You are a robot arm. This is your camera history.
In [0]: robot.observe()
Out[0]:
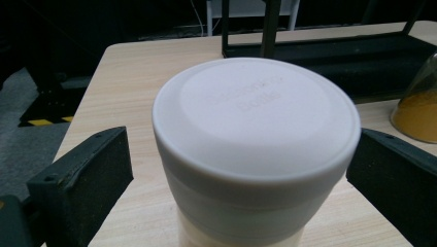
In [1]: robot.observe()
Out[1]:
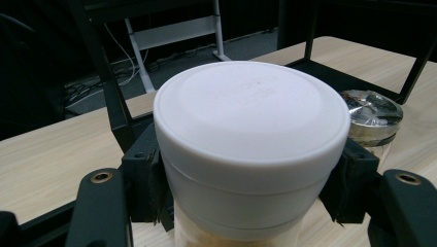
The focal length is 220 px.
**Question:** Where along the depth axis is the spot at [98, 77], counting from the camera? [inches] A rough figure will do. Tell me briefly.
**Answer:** The scene depth at the spot at [98, 77] is 81 inches.

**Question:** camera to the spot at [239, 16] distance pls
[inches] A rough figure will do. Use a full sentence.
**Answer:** The spot at [239, 16] lies at roughly 90 inches from the camera.

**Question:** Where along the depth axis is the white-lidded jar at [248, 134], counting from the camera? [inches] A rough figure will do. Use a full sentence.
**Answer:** The white-lidded jar at [248, 134] lies at roughly 2 inches from the camera.

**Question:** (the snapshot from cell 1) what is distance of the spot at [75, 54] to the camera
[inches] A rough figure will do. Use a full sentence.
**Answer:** The distance from the camera to the spot at [75, 54] is 73 inches.

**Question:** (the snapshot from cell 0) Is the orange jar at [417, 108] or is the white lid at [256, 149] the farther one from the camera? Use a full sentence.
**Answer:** Comparing the orange jar at [417, 108] with the white lid at [256, 149], the object at greater depth is the orange jar.

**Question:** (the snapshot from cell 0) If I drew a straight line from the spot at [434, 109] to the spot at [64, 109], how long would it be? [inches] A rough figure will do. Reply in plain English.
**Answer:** Straight-line distance, the spot at [434, 109] to the spot at [64, 109]: 59 inches.

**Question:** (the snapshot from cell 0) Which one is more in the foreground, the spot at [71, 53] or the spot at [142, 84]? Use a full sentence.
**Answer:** Between the spot at [71, 53] and the spot at [142, 84], the lens is nearest to the spot at [142, 84].

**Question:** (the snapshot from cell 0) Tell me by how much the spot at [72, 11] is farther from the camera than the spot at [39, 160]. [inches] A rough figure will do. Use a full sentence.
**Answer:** Taking the spot at [39, 160] as the reference, the spot at [72, 11] is farther away by 11 inches.

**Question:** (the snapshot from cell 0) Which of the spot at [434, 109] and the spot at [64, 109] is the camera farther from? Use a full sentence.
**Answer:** From the camera's viewpoint, the farther of the spot at [434, 109] and the spot at [64, 109] is the spot at [64, 109].

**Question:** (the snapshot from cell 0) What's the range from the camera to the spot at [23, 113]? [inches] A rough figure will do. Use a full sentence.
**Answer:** The distance from the camera to the spot at [23, 113] is 50 inches.

